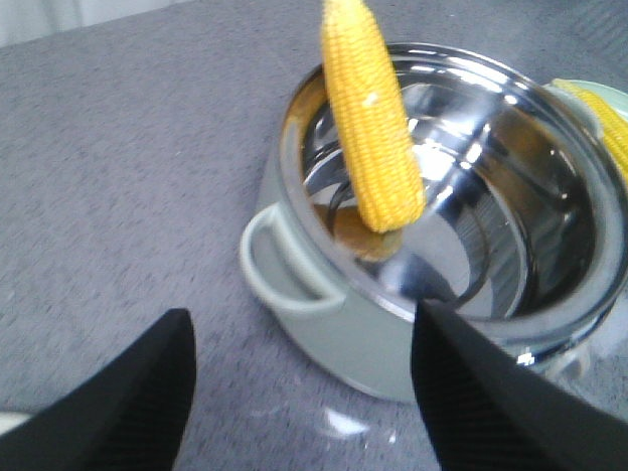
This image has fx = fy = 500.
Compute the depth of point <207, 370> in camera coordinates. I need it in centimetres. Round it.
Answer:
Approx. 36 centimetres
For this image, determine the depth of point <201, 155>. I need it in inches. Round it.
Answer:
Approx. 18 inches
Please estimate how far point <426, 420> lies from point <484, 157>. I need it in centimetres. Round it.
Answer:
Approx. 34 centimetres
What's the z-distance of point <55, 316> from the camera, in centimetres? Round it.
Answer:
Approx. 36 centimetres
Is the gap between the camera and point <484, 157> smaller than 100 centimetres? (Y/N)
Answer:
Y
